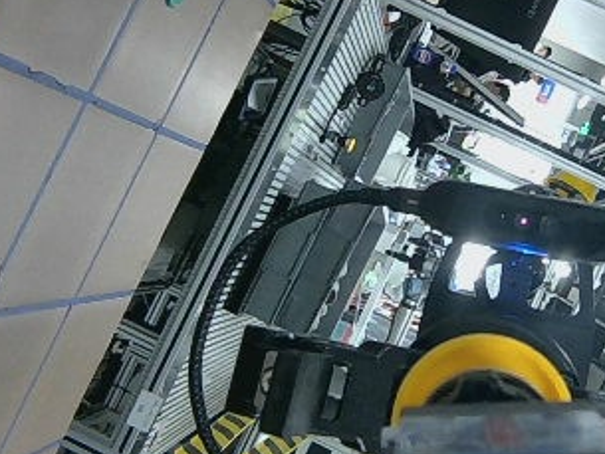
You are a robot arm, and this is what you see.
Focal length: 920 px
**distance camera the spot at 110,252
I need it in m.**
It's about 1.237 m away.

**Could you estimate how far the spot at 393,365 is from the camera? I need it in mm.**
Somewhere near 274 mm.

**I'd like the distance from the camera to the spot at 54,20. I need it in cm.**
The depth is 81.2 cm.

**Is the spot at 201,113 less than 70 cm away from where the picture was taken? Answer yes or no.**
No

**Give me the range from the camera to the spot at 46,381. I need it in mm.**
Approximately 1247 mm.

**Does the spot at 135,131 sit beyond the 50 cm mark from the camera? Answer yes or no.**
Yes

